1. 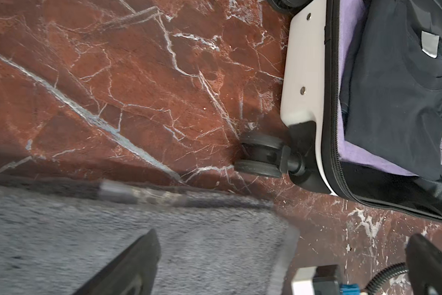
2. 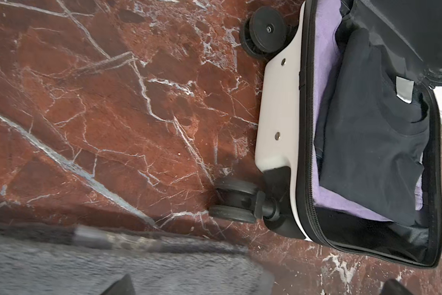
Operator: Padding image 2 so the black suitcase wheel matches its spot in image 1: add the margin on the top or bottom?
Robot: bottom
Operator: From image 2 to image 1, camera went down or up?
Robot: down
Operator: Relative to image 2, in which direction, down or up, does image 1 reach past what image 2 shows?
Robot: down
